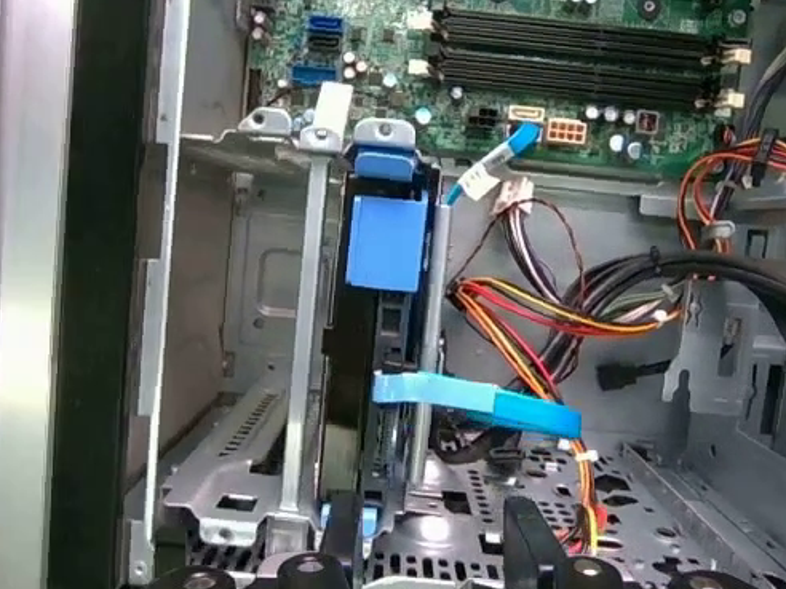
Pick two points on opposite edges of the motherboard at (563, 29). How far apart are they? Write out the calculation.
Actual size: about 24.2 cm
Edges: (252, 16), (746, 38)
Apparent size = sqrt((746 - 252)^2 + (38 - 16)^2) = 494 px
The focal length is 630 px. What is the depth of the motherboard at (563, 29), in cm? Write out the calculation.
Distance = focal length * actual size / apparent size = 630 * 24.2 / 494 = 30.9 cm
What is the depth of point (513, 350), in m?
0.268
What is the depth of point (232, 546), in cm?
18.9
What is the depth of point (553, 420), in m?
0.179
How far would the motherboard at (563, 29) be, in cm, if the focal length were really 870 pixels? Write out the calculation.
Distance = focal length * actual size / apparent size = 870 * 24.2 / 494 = 42.6 cm
